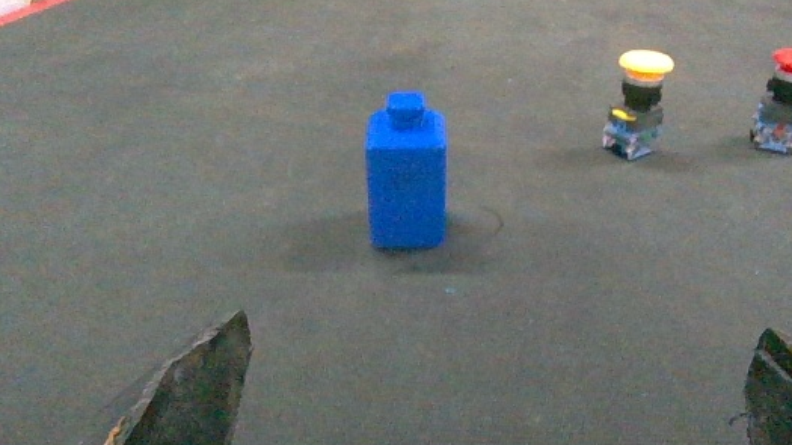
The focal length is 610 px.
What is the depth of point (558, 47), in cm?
77.9
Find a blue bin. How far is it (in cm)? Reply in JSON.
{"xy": [405, 131], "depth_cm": 35.9}
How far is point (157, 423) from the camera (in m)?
0.075
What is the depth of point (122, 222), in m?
0.404
